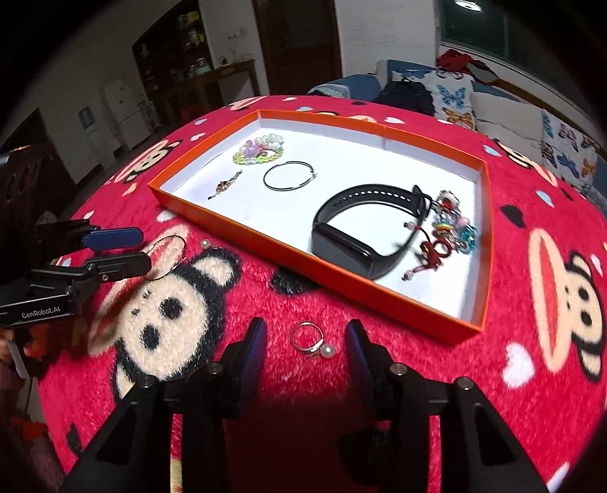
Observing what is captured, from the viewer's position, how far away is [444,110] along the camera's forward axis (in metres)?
1.037

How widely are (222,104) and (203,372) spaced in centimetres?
332.2

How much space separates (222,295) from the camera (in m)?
0.144

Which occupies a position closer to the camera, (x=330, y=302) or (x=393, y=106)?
(x=330, y=302)

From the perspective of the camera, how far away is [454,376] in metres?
0.098

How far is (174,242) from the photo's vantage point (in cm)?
18.1

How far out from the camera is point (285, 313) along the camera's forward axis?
0.134 metres

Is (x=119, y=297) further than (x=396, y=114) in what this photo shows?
No

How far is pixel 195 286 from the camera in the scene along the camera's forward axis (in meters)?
0.150

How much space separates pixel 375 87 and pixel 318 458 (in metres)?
1.861

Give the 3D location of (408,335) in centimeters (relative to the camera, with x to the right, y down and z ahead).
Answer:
(5.9, 4.2, 11.8)

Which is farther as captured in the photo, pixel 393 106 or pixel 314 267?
pixel 393 106

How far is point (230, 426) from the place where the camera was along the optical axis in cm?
9.4

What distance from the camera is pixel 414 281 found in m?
0.136

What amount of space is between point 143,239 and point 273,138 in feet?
0.615

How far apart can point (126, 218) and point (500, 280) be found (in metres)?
0.385

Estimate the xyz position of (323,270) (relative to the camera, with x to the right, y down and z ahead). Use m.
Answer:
(0.010, 0.004, 0.122)
